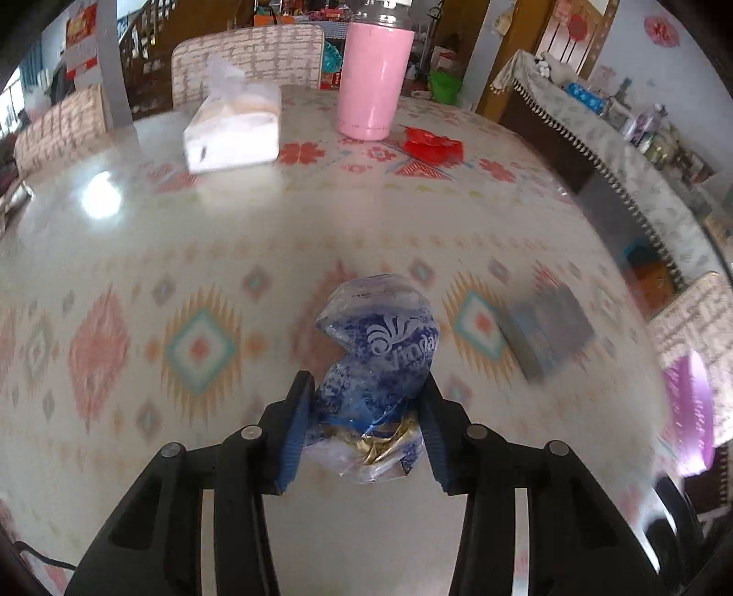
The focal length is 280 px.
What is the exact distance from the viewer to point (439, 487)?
0.128 m

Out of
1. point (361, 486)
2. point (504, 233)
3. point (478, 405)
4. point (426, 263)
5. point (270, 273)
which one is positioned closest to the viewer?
point (361, 486)

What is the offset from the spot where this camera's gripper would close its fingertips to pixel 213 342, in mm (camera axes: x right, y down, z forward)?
(-91, -12, 20)

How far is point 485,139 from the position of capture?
36.9cm

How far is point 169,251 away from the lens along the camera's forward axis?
178mm

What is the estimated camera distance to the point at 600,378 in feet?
0.579

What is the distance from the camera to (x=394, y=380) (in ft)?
0.324

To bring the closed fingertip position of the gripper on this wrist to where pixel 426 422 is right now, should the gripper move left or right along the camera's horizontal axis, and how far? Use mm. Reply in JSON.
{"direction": "right", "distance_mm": 21}

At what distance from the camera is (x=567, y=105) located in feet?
2.465

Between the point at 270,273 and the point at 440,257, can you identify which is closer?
the point at 270,273

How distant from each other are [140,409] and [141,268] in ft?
0.356

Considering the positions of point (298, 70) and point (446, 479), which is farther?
point (298, 70)

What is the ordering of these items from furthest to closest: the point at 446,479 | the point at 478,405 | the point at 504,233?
the point at 504,233
the point at 478,405
the point at 446,479

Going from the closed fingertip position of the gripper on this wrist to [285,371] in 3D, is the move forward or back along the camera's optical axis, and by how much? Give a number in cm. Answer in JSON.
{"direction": "forward", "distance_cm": 2.0}

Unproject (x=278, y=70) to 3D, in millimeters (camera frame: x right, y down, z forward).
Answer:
(-219, -596, 505)

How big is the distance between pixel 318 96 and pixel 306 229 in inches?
12.90

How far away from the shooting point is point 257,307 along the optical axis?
0.548 ft

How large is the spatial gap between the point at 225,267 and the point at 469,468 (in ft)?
0.607

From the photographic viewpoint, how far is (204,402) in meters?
0.132

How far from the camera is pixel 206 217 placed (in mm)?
200

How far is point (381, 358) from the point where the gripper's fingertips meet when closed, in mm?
32

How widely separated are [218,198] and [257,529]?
246mm

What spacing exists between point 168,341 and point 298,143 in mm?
245

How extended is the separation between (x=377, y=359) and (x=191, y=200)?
0.741ft

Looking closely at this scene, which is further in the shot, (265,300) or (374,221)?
(374,221)

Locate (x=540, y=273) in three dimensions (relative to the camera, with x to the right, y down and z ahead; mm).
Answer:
(164, -30, 225)

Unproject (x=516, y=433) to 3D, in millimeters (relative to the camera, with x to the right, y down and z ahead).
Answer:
(97, 82, 148)
